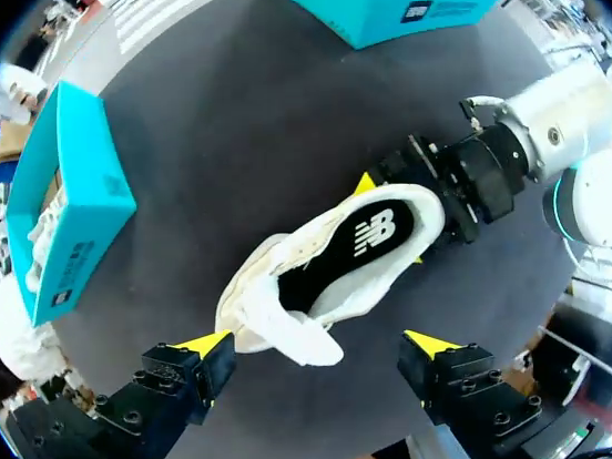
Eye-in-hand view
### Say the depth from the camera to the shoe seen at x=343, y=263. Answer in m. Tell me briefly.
Approximately 0.259m.

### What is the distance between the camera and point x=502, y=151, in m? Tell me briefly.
About 0.130m.

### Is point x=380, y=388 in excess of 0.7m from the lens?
No.

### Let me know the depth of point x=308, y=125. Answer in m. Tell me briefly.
About 0.288m from the camera.

